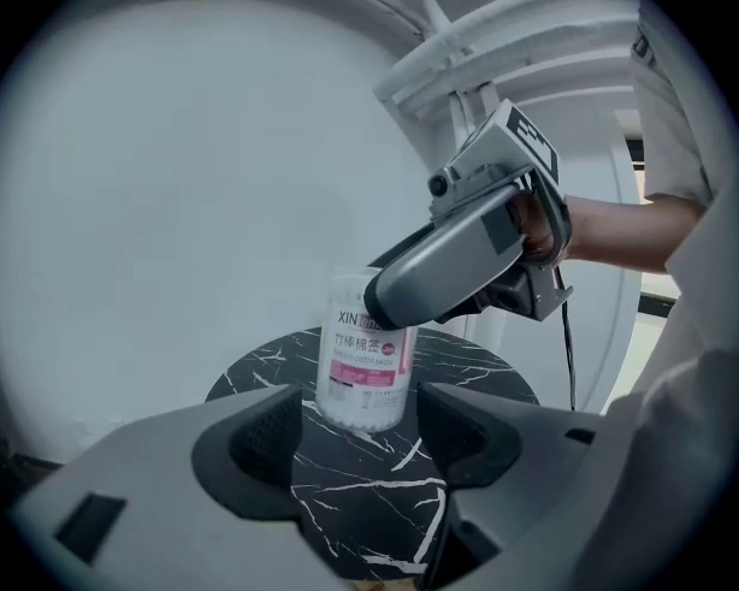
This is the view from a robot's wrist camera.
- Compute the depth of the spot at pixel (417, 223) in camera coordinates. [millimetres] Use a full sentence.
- The spot at pixel (417, 223) appears at a camera distance of 1124 mm.
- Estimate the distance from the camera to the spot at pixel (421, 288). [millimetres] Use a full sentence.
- The camera is separated from the spot at pixel (421, 288) by 84 mm.
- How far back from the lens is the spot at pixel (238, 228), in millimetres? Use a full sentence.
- Measured from the camera, the spot at pixel (238, 228) is 575 mm away.
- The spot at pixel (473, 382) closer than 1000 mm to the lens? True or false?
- True
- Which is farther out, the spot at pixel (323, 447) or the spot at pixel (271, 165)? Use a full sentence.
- From the camera's viewpoint, the farther of the spot at pixel (323, 447) and the spot at pixel (271, 165) is the spot at pixel (271, 165).
